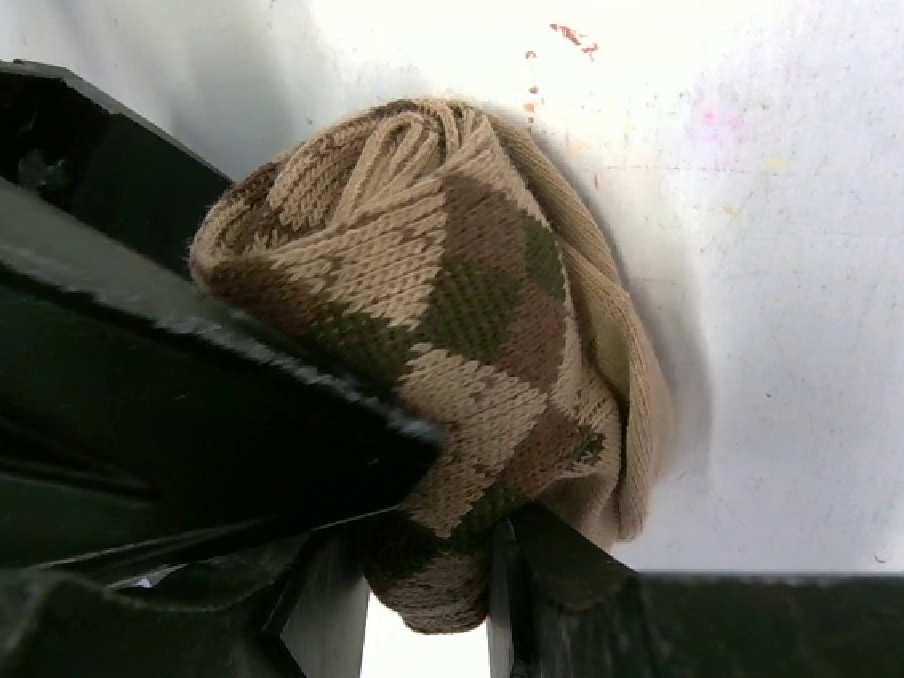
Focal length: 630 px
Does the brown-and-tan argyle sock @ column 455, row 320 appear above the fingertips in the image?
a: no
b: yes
b
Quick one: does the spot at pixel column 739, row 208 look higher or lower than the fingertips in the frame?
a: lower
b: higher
b
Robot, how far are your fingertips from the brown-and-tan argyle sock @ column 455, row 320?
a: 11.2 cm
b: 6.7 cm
b
